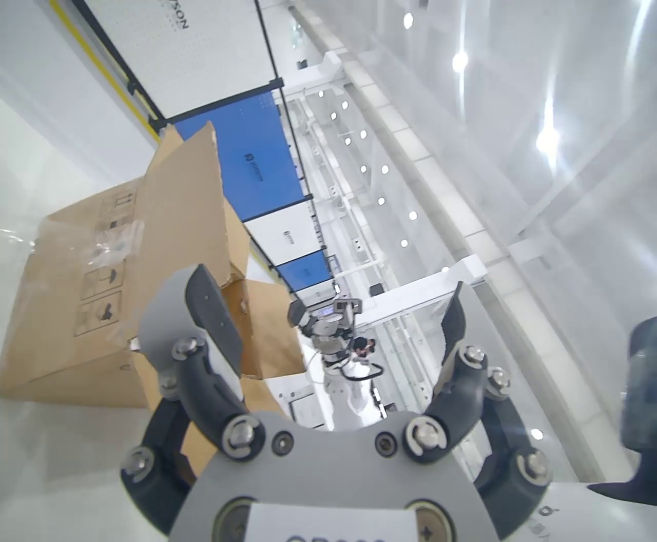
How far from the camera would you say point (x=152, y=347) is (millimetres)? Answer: 77 mm
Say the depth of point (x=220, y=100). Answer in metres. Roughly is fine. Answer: 2.02 m
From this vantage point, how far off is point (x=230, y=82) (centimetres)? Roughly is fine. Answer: 192 cm
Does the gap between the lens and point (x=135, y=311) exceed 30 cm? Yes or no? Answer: No
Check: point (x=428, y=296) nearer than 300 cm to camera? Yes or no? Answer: No
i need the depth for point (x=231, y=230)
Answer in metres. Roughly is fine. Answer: 0.53 m
